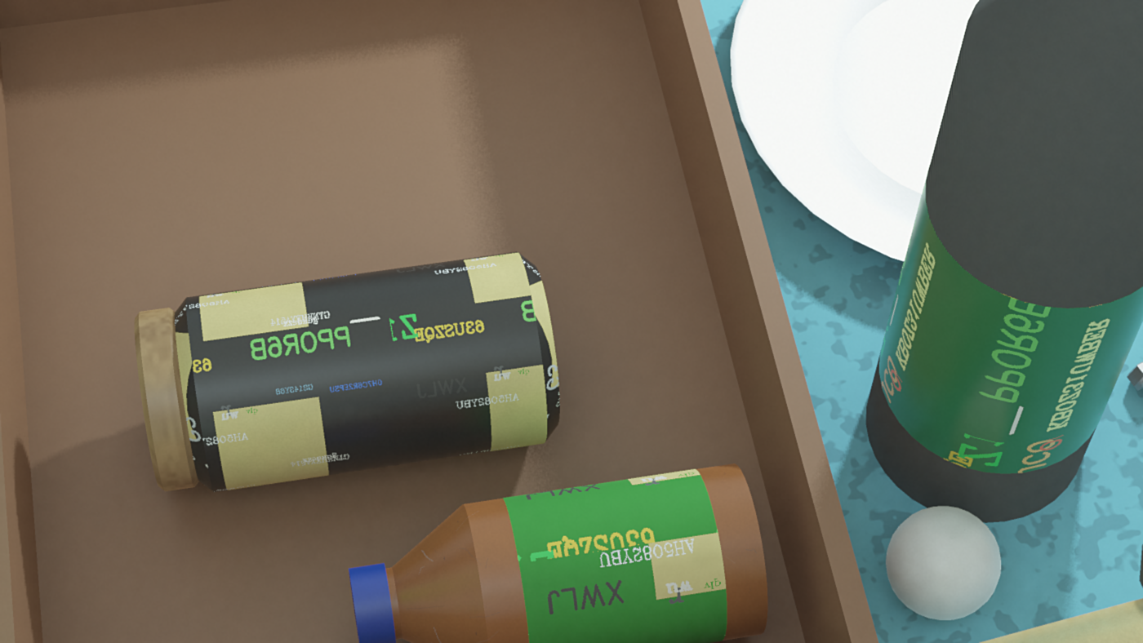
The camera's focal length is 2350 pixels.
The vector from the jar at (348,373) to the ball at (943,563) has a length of 23 cm.
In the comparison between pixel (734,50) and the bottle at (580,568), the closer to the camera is the bottle at (580,568).
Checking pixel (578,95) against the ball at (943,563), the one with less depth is the ball at (943,563).
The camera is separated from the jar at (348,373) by 86 cm.
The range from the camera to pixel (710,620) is 84 cm.
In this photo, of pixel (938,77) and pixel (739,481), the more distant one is pixel (938,77).
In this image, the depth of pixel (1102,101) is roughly 71 cm.
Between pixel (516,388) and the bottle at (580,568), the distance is 8 cm.
